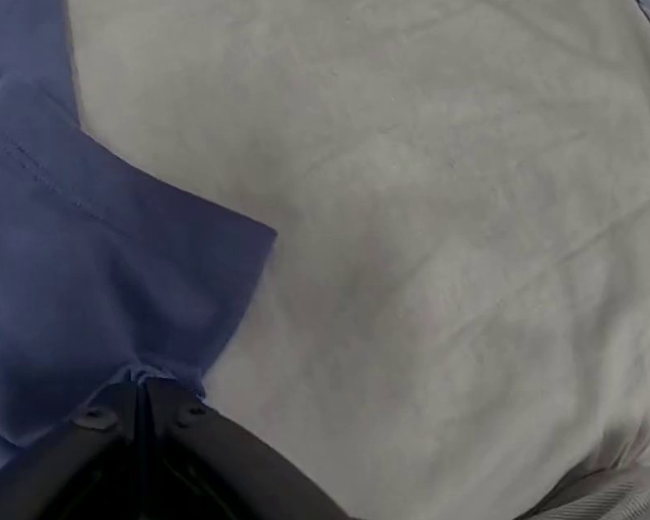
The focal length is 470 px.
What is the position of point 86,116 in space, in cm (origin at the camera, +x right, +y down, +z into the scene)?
(-8.4, -5.1, 14.5)

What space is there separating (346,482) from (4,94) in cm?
16.9

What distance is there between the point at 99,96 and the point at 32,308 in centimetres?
8.3

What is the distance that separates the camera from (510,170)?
173 mm

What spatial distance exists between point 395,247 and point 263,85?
0.074 meters

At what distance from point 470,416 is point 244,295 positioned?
0.082 metres

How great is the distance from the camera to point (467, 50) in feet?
0.617

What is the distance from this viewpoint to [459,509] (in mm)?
141

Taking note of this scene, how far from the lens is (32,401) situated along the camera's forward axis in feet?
0.387

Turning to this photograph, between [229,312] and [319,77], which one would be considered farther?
[319,77]

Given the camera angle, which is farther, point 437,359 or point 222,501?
point 437,359

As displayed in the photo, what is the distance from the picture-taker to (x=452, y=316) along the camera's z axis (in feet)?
0.496

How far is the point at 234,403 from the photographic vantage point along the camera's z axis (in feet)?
0.442

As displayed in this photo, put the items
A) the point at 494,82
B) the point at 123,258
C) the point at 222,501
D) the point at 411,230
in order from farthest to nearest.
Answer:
the point at 494,82, the point at 411,230, the point at 123,258, the point at 222,501

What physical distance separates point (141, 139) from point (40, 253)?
53 mm

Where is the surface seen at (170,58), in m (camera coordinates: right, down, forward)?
(-0.056, -0.077, 0.159)

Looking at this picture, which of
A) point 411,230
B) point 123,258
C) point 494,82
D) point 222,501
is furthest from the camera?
point 494,82

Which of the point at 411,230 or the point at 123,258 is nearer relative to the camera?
the point at 123,258

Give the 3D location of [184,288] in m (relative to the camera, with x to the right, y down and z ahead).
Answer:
(-0.042, 0.009, 0.137)

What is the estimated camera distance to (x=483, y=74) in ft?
0.608

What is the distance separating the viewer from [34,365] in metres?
0.116

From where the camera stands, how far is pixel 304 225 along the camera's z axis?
150mm

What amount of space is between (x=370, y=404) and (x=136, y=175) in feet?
0.338
